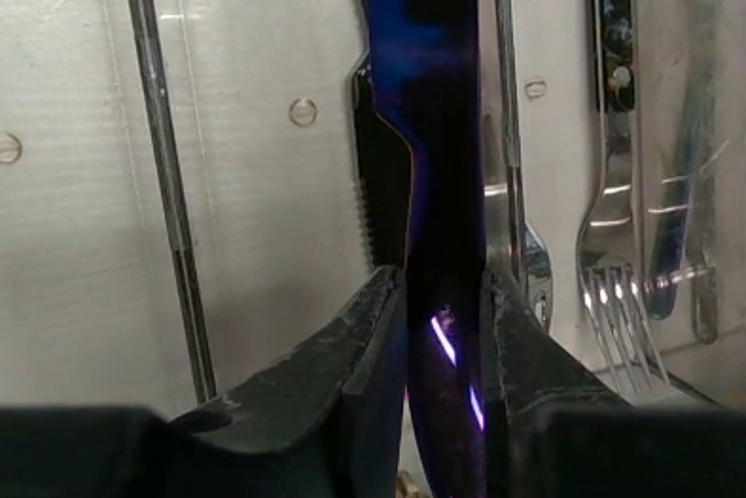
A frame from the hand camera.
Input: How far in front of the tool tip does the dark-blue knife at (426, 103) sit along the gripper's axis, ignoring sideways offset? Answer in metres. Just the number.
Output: 0.014
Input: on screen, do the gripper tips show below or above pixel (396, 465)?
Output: Above
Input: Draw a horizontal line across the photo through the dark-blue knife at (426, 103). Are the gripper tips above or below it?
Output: Below
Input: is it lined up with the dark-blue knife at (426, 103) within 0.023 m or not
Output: No
